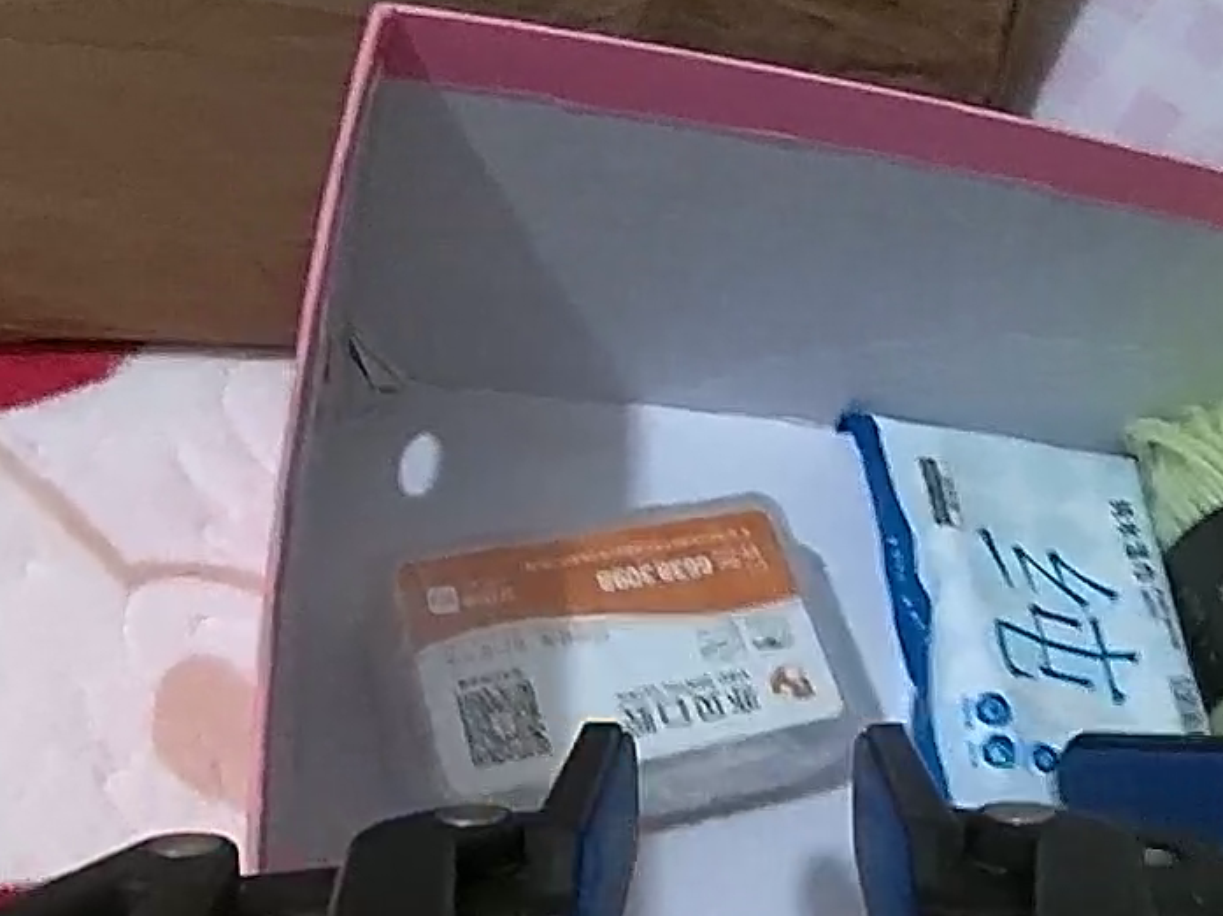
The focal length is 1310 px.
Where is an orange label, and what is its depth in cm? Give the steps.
Position in the image: (693, 565)
Edge pixels: (400, 606), (784, 553)
Size in pixels = √((784 - 400)² + (606 - 553)²) = 388 px
True size ≈ 7.9 cm
Distance from the camera = focal length · true size / size in pixels = 1310 · 7.9 / 388 = 26.7 cm
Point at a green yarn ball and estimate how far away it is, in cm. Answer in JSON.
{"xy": [1209, 455], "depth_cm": 30.0}
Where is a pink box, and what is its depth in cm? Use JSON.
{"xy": [606, 281], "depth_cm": 27.8}
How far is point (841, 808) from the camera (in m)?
0.274
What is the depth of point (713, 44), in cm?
25.5
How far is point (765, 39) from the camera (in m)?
0.258
